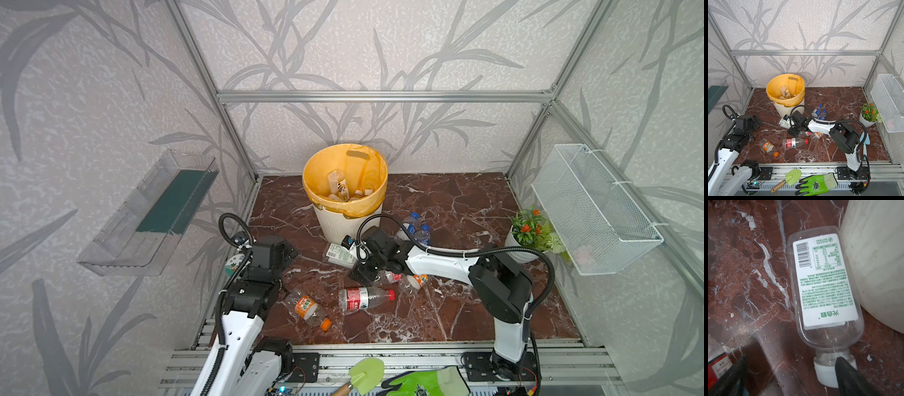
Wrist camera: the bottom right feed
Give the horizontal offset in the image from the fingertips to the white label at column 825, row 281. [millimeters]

right 40

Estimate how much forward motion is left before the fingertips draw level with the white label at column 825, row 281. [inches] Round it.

2

